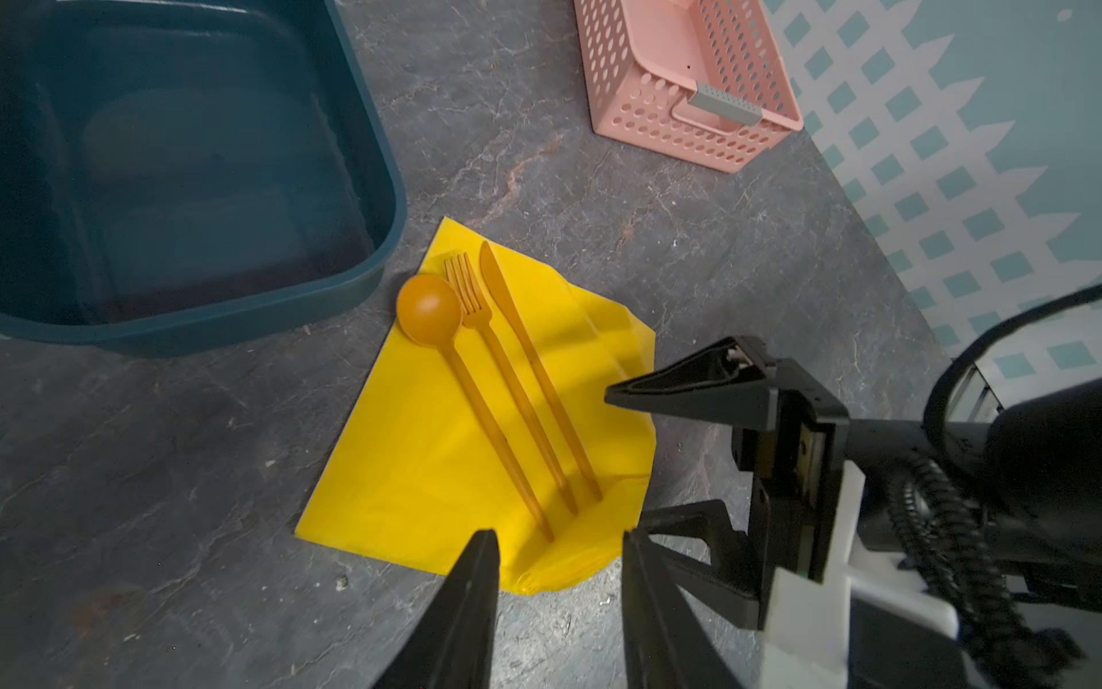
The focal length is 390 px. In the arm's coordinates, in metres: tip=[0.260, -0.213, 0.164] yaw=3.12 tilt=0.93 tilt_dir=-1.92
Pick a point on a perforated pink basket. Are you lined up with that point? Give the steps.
Perforated pink basket: pixel (656, 125)
Spot straight below the gripper: (452, 529)
Offset right in the image ≈ 0.155 m
Offset up in the image ≈ 0.325 m
Image right, in the arm's axes = (cos(yaw), sin(yaw)) = (cos(3.12), sin(3.12)) = (-1.000, 0.022)
Image up, in the arm's axes = (-sin(yaw), cos(yaw)) = (-0.022, -1.000)
Move = offset right × image right + offset up × image up = 0.155 × (-1.000, 0.022) + 0.325 × (-0.022, -1.000) = (-0.162, -0.322) m
Goal = tip + move = (0.260, -0.213) + (-0.162, -0.322) = (0.098, -0.535) m
Distance to move = √((-0.162)² + (-0.322)²) = 0.360 m
Lined up (within 0.02 m)? 0.360 ≥ 0.02, so no
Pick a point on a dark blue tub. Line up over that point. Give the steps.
Dark blue tub: pixel (385, 178)
Spot straight below the gripper: (452, 529)
Offset right in the image ≈ -0.063 m
Offset up in the image ≈ 0.169 m
Image right, in the arm's axes = (cos(yaw), sin(yaw)) = (cos(3.12), sin(3.12)) = (-1.000, 0.022)
Image up, in the arm's axes = (-sin(yaw), cos(yaw)) = (-0.022, -1.000)
Move = offset right × image right + offset up × image up = -0.063 × (-1.000, 0.022) + 0.169 × (-0.022, -1.000) = (0.059, -0.170) m
Goal = tip + move = (0.260, -0.213) + (0.059, -0.170) = (0.319, -0.383) m
Distance to move = √(0.059² + (-0.170)²) = 0.180 m
Lined up before moving (within 0.02 m)? 0.180 ≥ 0.02, so no
